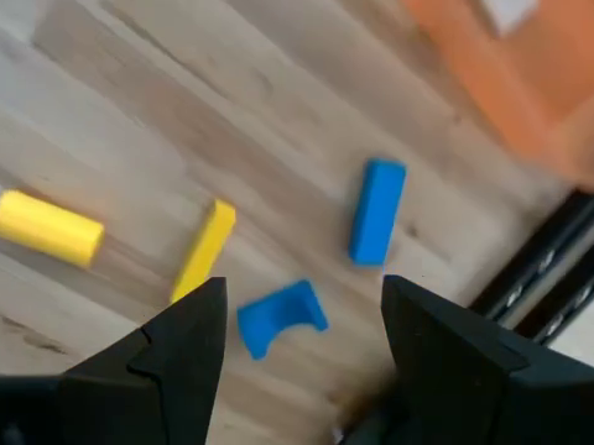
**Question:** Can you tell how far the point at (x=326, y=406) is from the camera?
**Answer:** 354 millimetres

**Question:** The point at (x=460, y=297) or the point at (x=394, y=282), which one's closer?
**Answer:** the point at (x=394, y=282)

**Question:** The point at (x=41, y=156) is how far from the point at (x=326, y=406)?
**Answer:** 300 millimetres

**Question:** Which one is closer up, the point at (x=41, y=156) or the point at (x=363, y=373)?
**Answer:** the point at (x=41, y=156)

